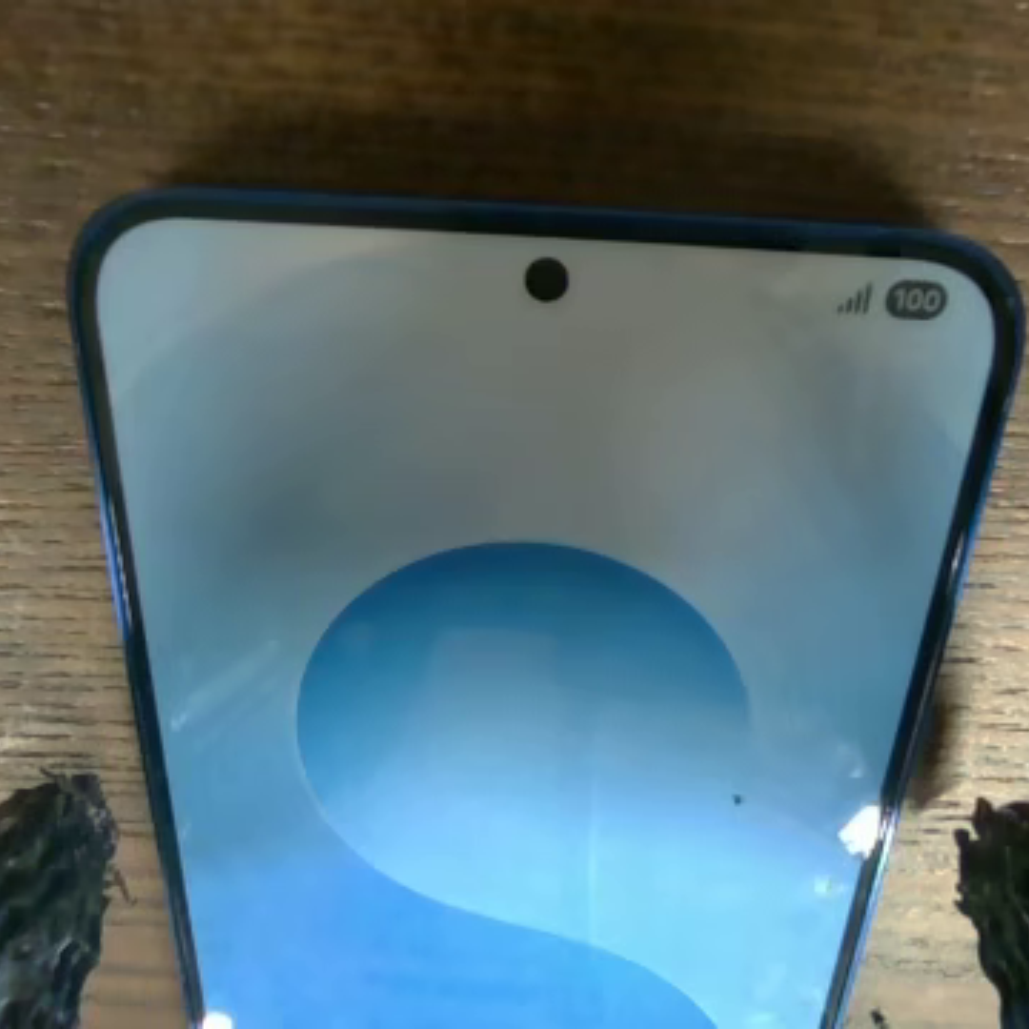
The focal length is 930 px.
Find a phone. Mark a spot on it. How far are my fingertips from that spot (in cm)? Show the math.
Where the fingertips would meet: at (549, 844), depth ≈ 9.5 cm
Phone: at (541, 458), depth ≈ 7.8 cm
Forward = object depth - fingertip depth = 7.8 - 9.5 = -1.7 cm
Right of the fingertips ≈ -0.1 cm
Down from the fingertips ≈ -3.8 cm
Straight-line distance = √(forward² + right² + down²) = √((-1.7)² + (-0.1)² + (-3.8)²) = 4.2 cm
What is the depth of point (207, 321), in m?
0.07
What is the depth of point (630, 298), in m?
0.07
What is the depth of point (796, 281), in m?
0.07
